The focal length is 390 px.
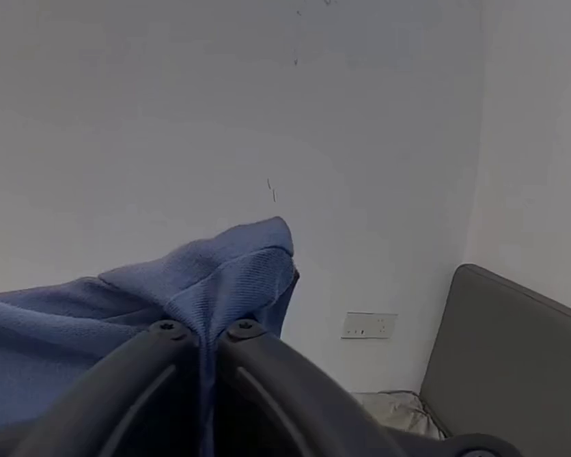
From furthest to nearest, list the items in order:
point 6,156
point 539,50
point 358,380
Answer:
point 358,380, point 6,156, point 539,50

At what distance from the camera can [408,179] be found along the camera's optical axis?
120.2cm

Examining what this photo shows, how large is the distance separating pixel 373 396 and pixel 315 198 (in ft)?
2.380

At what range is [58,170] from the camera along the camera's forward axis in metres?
1.050

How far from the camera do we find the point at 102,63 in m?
1.009

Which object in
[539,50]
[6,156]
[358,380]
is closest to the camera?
[539,50]

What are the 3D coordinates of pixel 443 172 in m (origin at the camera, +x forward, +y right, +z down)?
(1.216, 0.523, -0.162)

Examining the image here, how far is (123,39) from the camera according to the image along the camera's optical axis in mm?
1004

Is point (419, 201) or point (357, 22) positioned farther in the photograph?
point (419, 201)

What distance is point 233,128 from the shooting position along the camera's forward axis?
1.102 metres

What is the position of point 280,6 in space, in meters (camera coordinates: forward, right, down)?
(1.054, 0.004, -0.672)

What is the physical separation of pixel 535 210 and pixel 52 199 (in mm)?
1422

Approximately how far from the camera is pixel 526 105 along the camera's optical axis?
0.990 meters

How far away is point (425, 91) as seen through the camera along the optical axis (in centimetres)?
116.3

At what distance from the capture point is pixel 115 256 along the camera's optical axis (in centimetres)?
112.4

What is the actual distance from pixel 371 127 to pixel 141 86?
2.354 ft

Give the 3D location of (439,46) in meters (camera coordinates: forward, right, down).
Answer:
(1.146, 0.539, -0.570)

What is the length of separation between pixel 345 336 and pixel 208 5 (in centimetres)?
114.1

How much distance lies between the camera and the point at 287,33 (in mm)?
1073

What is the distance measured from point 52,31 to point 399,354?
1.592 m

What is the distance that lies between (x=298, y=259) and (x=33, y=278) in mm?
870

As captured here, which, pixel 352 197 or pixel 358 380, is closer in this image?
pixel 352 197

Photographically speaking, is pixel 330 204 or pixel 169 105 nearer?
pixel 169 105
